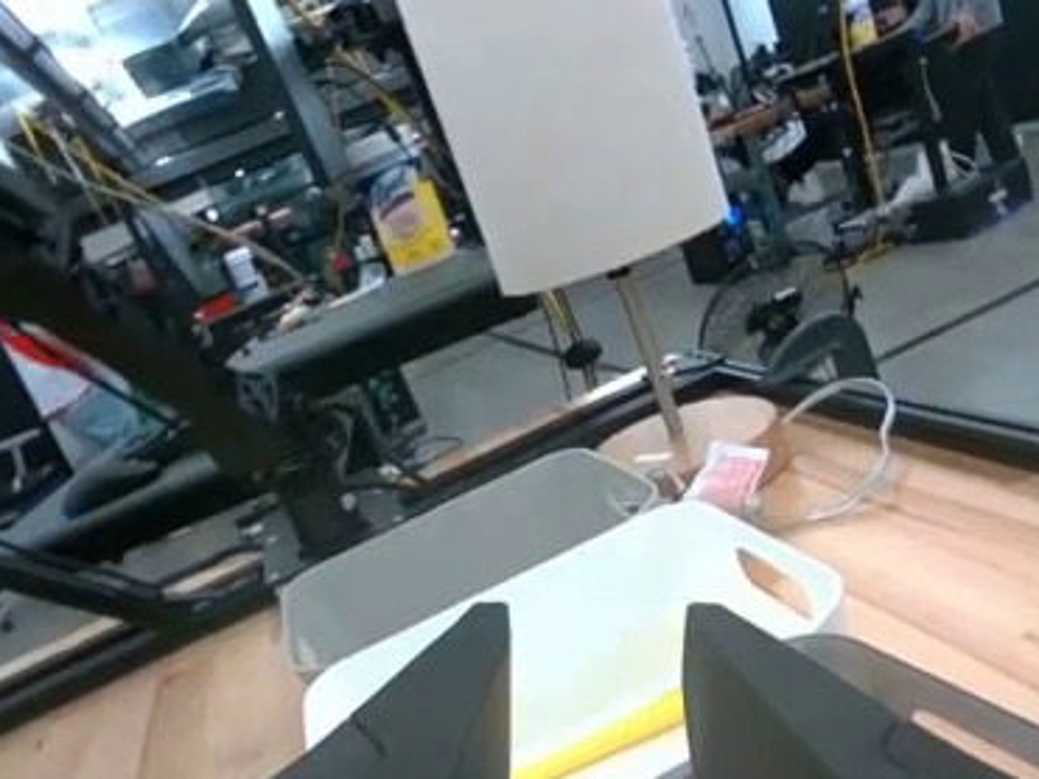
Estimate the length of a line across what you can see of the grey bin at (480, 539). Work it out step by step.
Actual size ≈ 20.6 cm
Edges: (283, 637), (622, 469)
Size in the image = sqrt((622 - 283)^2 + (637 - 469)^2) = 378 px
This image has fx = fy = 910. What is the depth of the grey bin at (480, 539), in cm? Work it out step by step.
Distance = focal length * actual size / size in the image = 910 * 20.6 / 378 = 49.6 cm
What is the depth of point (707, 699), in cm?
9.5
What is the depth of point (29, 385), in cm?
505.7
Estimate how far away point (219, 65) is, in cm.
467.5
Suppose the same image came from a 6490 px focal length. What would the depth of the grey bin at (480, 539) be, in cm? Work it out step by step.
Distance = focal length * actual size / size in the image = 6490 * 20.6 / 378 = 353.7 cm
